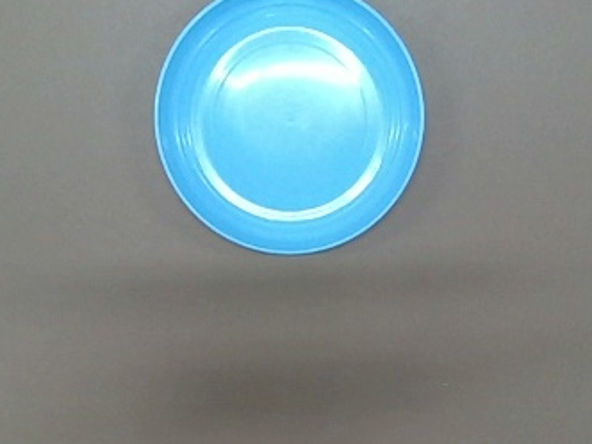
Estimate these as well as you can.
The point at (236, 332) appears at a camera distance of 0.56 metres.
From the lens, the point at (234, 255) is about 0.55 metres away.
The depth of the point at (113, 425) is 0.57 metres.
